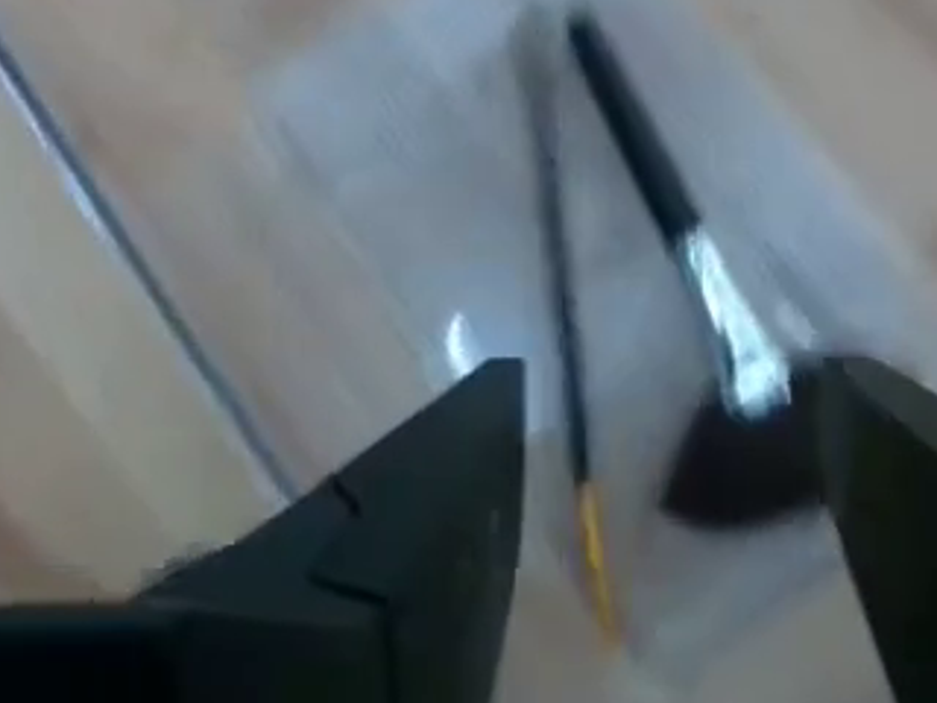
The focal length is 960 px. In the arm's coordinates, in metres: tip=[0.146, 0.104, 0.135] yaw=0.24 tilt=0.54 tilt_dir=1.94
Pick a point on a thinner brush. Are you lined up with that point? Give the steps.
Thinner brush: at (566, 335)
Where the gripper would land: (688, 413)
Error right in the image ≈ -0.032 m
Error up in the image ≈ 0.020 m
Image right, in the arm's axes = (cos(yaw), sin(yaw)) = (cos(0.24), sin(0.24)) = (0.971, 0.238)
Image up, in the arm's axes = (-sin(yaw), cos(yaw)) = (-0.238, 0.971)
Move = error right × image right + error up × image up = -0.032 × (0.971, 0.238) + 0.020 × (-0.238, 0.971) = (-0.036, 0.012) m
Target = tip + move = (0.146, 0.104) + (-0.036, 0.012) = (0.110, 0.116) m
Distance to move = √((-0.036)² + 0.012²) = 0.038 m
Lined up (within 0.02 m)? 0.038 ≥ 0.02, so no
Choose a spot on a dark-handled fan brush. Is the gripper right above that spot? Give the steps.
Dark-handled fan brush: at (745, 347)
Where the gripper would land: (688, 413)
Error right in the image ≈ 0.015 m
Error up in the image ≈ 0.017 m
Image right, in the arm's axes = (cos(yaw), sin(yaw)) = (cos(0.24), sin(0.24)) = (0.971, 0.238)
Image up, in the arm's axes = (-sin(yaw), cos(yaw)) = (-0.238, 0.971)
Move = error right × image right + error up × image up = 0.015 × (0.971, 0.238) + 0.017 × (-0.238, 0.971) = (0.011, 0.020) m
Target = tip + move = (0.146, 0.104) + (0.011, 0.020) = (0.157, 0.124) m
Distance to move = √(0.011² + 0.020²) = 0.023 m
Lined up (within 0.02 m)? 0.023 ≥ 0.02, so no
